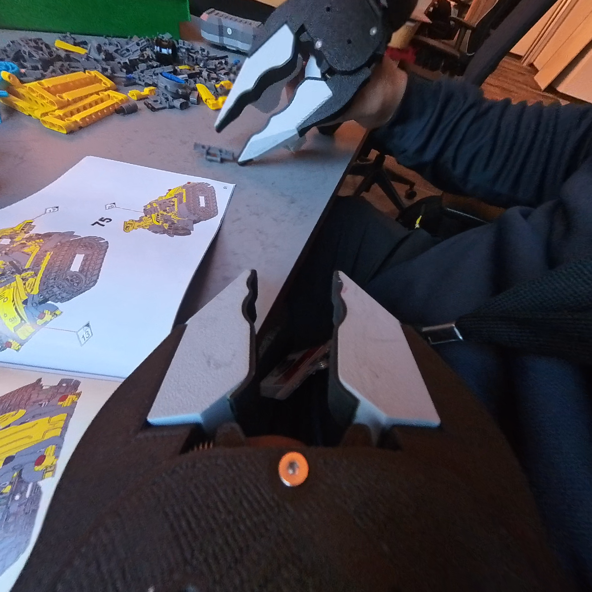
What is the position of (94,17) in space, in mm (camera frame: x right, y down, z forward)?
(-289, -399, 355)

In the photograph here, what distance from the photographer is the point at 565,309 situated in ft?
0.397

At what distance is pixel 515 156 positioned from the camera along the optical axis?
0.274 meters

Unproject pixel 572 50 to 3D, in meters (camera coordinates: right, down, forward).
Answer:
(4.125, -3.656, 3.703)

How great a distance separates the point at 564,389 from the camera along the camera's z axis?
119 millimetres

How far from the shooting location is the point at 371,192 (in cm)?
151.5

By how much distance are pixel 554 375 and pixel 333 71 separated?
0.882 feet

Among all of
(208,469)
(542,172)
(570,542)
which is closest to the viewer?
(208,469)

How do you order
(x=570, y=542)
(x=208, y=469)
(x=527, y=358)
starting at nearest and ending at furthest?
(x=208, y=469), (x=570, y=542), (x=527, y=358)

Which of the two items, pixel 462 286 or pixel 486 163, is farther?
pixel 486 163

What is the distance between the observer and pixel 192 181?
0.722 feet

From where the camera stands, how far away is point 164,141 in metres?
0.248

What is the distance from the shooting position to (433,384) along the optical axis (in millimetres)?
71

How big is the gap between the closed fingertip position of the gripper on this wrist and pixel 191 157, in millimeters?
180

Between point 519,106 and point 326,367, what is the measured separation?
35.2 centimetres

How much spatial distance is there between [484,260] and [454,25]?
336.0 centimetres

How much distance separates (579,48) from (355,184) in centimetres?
512.3

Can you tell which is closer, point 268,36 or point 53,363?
point 53,363

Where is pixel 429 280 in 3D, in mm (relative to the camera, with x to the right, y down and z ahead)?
(106, -12, 197)

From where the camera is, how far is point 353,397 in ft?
0.223

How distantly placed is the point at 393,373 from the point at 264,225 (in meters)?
0.163

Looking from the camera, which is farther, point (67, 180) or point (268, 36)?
point (268, 36)

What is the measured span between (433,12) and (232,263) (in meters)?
3.466

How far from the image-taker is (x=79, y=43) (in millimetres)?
321

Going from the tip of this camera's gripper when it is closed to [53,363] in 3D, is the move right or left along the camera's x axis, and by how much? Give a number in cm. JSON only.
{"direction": "left", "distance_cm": 11.4}

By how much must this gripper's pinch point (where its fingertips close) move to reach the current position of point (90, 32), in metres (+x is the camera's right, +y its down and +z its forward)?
(-0.302, -0.372, 0.212)

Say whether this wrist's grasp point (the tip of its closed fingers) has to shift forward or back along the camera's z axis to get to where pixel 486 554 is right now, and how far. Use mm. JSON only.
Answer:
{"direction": "back", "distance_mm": 112}
